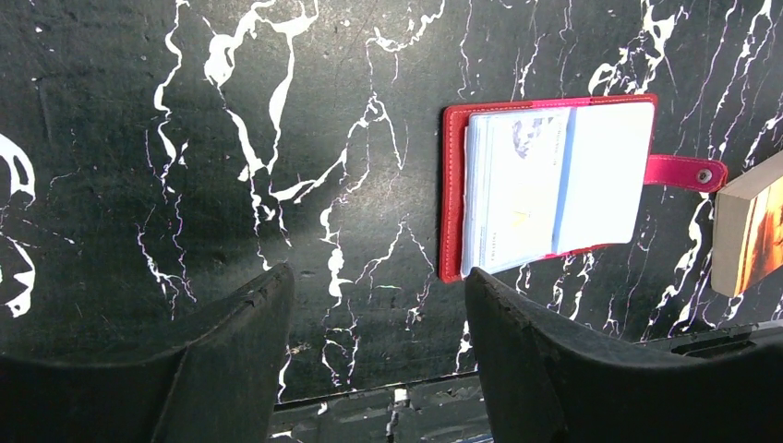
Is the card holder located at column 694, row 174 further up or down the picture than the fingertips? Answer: up
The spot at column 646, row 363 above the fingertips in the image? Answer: no
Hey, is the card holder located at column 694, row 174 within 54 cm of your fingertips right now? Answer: yes
